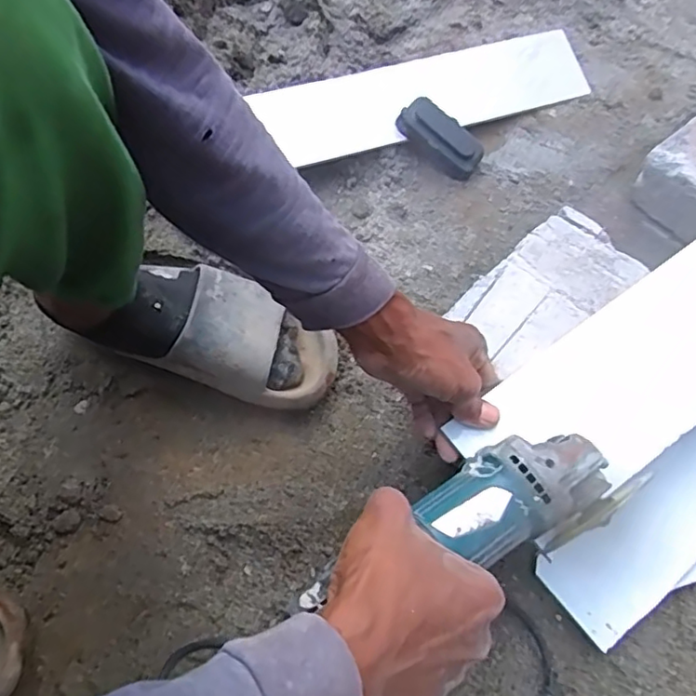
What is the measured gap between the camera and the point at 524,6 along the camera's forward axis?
2.871ft

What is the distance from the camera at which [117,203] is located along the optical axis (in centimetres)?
29.5

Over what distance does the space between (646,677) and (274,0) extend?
844 millimetres

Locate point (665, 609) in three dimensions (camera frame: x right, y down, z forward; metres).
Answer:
(0.277, 0.228, 0.522)

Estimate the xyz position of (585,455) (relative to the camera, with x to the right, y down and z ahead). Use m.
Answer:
(0.171, 0.077, 0.429)

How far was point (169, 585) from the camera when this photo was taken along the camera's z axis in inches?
21.10

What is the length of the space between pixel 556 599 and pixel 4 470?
0.522 meters

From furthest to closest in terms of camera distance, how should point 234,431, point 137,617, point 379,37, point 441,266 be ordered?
point 379,37, point 441,266, point 234,431, point 137,617

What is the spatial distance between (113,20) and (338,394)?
403mm

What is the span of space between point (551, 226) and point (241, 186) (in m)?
0.383

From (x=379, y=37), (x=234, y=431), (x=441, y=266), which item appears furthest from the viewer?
(x=379, y=37)

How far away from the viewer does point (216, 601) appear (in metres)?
0.526

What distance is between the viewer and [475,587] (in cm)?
34.2

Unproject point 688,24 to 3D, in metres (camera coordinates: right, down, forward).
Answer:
(0.501, -0.476, 0.880)

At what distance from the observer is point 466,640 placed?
33.8 centimetres

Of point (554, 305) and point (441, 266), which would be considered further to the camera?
point (441, 266)

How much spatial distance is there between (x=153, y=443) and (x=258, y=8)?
1.854 ft

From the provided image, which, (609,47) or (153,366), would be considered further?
(609,47)

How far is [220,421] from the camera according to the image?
23.63 inches

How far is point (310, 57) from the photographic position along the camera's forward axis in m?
0.767

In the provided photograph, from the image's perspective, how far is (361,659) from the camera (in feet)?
0.923

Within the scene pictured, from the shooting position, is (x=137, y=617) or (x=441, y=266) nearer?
(x=137, y=617)

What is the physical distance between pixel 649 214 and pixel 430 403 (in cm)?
39.0
